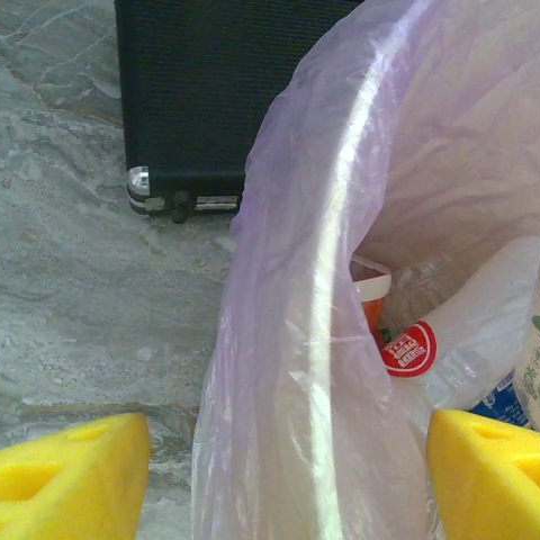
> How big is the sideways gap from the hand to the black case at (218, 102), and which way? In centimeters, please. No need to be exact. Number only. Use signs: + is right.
-5
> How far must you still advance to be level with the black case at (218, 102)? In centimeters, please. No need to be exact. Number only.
30
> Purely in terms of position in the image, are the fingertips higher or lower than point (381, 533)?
higher
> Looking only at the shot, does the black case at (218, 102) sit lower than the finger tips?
no
